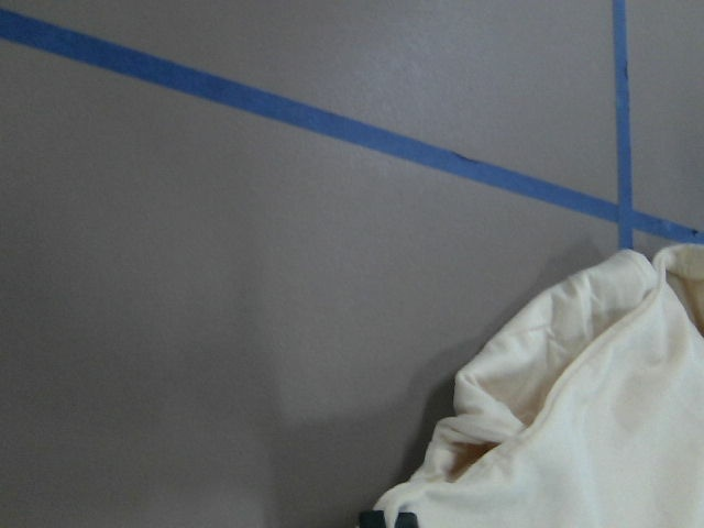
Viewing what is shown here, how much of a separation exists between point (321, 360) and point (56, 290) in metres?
0.087

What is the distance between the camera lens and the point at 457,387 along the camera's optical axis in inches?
7.50

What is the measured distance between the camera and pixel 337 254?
7.53 inches

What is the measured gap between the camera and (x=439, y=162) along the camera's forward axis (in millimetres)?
216

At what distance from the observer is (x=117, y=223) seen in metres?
0.164

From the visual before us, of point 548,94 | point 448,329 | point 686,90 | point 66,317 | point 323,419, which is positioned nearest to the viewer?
point 66,317

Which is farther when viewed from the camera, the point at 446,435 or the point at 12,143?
the point at 446,435

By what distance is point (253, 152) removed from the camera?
185mm

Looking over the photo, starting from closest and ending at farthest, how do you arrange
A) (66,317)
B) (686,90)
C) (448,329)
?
1. (66,317)
2. (448,329)
3. (686,90)

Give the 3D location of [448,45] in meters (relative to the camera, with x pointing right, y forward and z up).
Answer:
(0.043, 0.229, 0.099)

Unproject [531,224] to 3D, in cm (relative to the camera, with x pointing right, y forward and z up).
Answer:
(8.1, 23.0, 1.9)

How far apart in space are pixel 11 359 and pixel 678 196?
1.010ft

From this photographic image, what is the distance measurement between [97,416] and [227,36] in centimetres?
13.8

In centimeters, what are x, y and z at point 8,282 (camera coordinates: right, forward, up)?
(-10.1, 15.0, -0.4)

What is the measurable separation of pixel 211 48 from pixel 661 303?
0.216 meters

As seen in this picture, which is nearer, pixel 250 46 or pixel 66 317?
pixel 66 317

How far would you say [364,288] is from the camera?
193 mm

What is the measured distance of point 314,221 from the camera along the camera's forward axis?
190mm

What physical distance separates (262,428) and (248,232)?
2.64 inches

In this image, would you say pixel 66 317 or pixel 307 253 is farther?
pixel 307 253

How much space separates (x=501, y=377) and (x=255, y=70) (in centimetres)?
14.9

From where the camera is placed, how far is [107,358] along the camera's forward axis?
157mm

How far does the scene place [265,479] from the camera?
16.9cm
